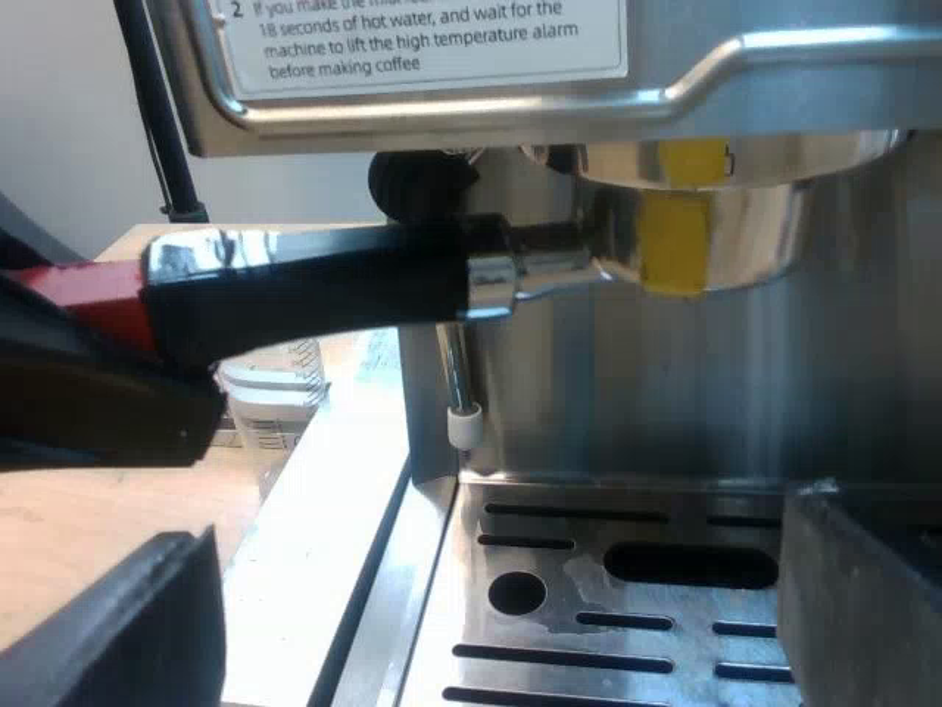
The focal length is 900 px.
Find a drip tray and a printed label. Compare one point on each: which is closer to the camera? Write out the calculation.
Drip tray: pixel (617, 591), depth ≈ 29.3 cm
Printed label: pixel (427, 37), depth ≈ 15.2 cm
Compare the depths: 15.2 < 29.3
Answer: printed label
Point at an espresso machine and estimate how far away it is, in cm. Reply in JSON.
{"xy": [486, 118], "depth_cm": 15.8}
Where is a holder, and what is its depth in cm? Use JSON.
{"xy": [708, 223], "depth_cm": 20.3}
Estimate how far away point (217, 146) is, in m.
0.170
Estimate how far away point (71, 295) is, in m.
0.200
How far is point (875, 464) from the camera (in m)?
0.317
